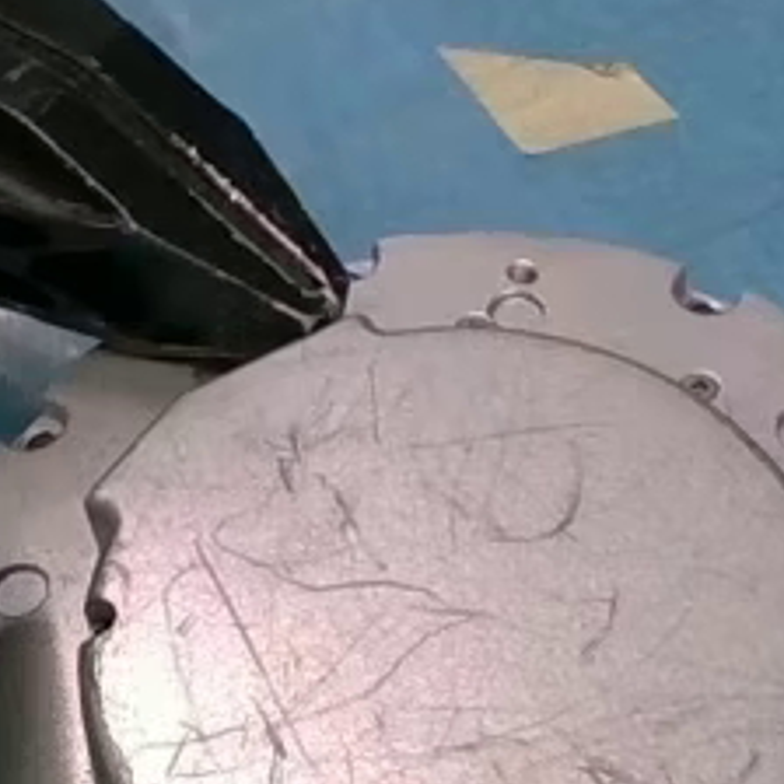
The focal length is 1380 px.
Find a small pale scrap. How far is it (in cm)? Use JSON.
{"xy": [547, 99], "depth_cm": 20.4}
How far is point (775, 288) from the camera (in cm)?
17.7
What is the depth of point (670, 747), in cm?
8.5
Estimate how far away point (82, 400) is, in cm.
11.9
